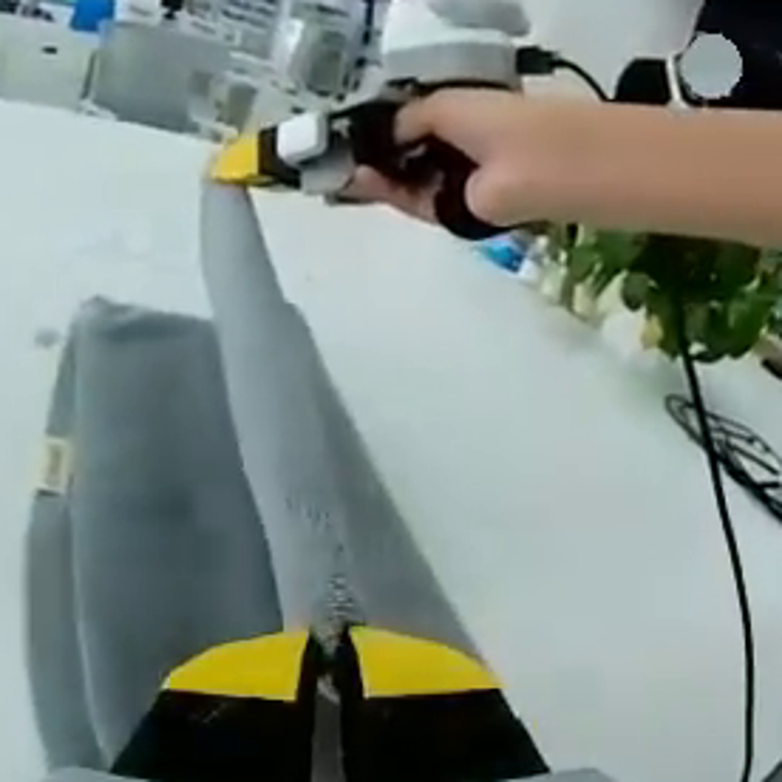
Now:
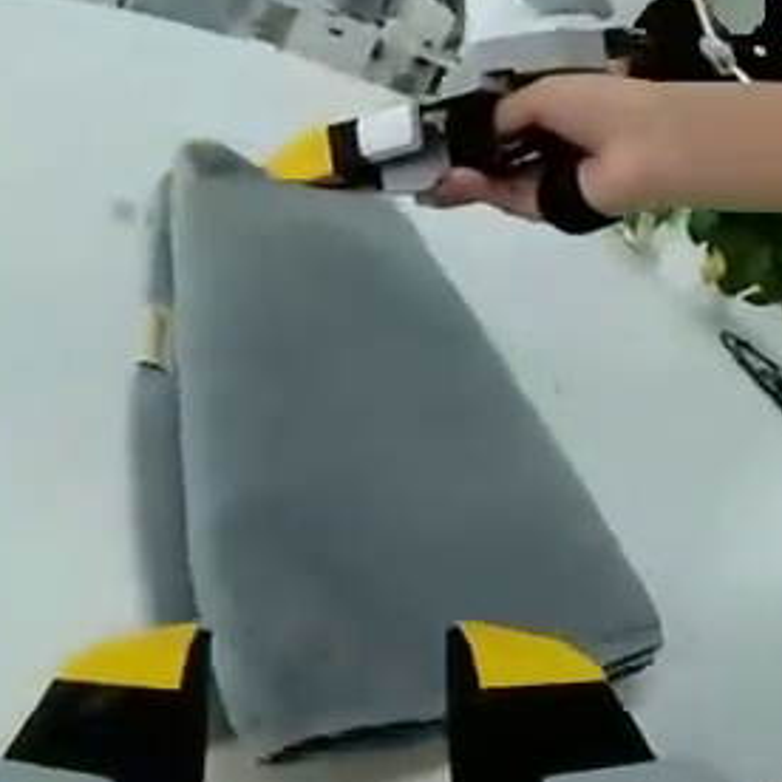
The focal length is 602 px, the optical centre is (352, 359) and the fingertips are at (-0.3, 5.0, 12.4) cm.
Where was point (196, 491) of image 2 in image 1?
[87, 601]
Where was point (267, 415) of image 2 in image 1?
[155, 504]
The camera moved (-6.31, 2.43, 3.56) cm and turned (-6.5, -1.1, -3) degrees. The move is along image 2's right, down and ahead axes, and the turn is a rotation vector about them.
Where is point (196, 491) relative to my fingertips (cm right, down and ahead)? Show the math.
Same point in image 1: (87, 601)
Lens distortion: too large to triangulate
Depth by eye ≈ 17.6 cm
Right of the camera ≈ -4.7 cm
Down from the camera ≈ 4.0 cm
Offset = (right, down, depth) - fingertips = (-4.7, 4.0, 17.6) - (-0.3, 5.0, 12.4) = (-4.4, -1.0, 5.2) cm
If I closed now, would that point be between the fingertips? no
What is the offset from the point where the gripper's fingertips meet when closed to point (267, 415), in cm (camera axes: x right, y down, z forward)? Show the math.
Same point in image 1: (155, 504)
Lens distortion: too large to triangulate
Depth by eye ≈ 20.7 cm
Right of the camera = (x - centre x) * depth / focal length = (267 - 352) * 20.7 / 602 = -2.9 cm
Down from the camera = (y - centre y) * depth / focal length = (415 - 359) * 20.7 / 602 = 1.9 cm
Offset = (right, down, depth) - fingertips = (-2.9, 1.9, 20.7) - (-0.3, 5.0, 12.4) = (-2.6, -3.1, 8.3) cm
If I closed now, would that point be between the fingertips? no
